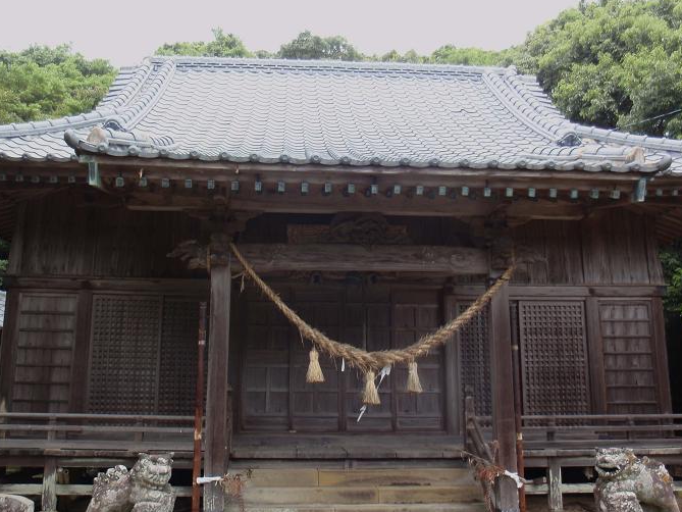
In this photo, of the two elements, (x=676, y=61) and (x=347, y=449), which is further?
(x=676, y=61)

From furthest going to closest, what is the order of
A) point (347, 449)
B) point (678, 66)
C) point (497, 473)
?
point (678, 66) → point (347, 449) → point (497, 473)

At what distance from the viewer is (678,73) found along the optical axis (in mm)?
15034

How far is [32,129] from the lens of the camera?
847 centimetres

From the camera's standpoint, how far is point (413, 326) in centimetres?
968

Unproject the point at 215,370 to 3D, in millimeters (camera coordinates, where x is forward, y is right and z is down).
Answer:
(6752, -1322, 1209)

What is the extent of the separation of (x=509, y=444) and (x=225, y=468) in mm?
3094

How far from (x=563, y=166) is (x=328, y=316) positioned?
4417 mm

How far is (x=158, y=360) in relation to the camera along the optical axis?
28.5 ft

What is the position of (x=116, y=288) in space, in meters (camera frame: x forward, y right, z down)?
(8.73, -3.06, 0.44)

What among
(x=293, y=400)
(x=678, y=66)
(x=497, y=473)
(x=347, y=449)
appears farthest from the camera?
(x=678, y=66)

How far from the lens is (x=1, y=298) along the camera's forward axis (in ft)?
48.7

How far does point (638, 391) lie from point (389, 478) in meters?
4.09

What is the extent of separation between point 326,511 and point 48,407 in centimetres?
401

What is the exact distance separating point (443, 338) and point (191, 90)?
7.61 meters

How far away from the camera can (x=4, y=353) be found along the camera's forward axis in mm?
8439

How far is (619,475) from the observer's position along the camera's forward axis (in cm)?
503

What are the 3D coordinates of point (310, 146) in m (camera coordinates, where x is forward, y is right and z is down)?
(8.05, -0.39, -1.39)

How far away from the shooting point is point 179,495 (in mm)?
7100

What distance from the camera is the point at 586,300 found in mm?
9375

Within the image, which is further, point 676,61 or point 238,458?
point 676,61

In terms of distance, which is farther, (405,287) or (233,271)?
(405,287)

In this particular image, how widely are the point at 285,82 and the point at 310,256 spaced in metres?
6.88
